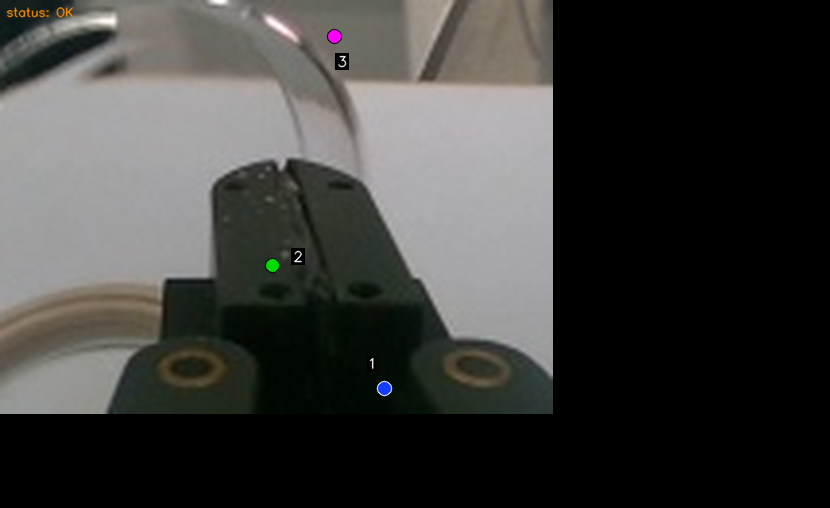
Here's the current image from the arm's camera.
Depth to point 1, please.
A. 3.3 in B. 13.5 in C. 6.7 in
A
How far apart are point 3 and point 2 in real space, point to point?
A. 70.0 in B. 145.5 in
A
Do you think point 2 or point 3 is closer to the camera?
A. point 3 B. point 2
B
